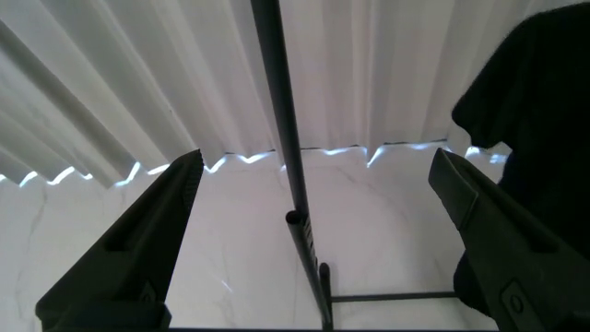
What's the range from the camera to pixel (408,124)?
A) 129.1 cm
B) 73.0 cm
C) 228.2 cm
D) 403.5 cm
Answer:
A
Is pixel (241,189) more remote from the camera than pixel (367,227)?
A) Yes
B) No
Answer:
A
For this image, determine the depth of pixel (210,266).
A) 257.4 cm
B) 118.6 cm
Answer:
B
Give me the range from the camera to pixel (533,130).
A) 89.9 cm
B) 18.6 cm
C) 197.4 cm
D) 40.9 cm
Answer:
D
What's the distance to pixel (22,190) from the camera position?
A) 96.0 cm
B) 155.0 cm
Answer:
B
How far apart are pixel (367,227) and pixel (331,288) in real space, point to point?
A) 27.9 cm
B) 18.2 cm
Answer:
A
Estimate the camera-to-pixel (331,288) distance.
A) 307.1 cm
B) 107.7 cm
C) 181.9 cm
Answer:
B
